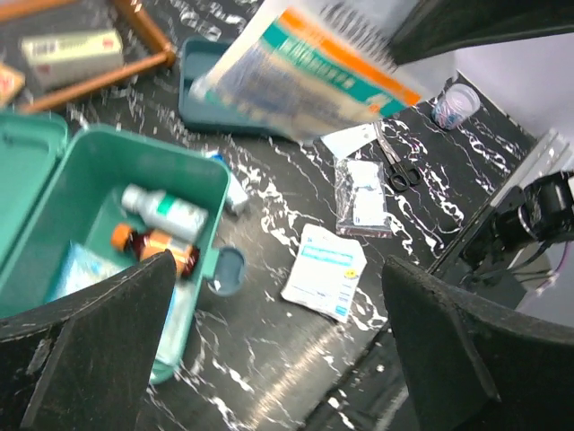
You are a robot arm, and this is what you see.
Where, right or left, would the bottle at pixel (150, 242) be in a top-bottom flipped copy of the picture? left
Between the claim that the bottle at pixel (150, 242) is further left than the white packet at pixel (329, 264) and the claim that the white packet at pixel (329, 264) is further left than the bottle at pixel (150, 242), which is mistaken, the second claim or the first claim? the second claim
Should a stitched panorama frame go on the left or right edge to reveal more space on the side of the gripper opposite the white packet at pixel (329, 264)? left
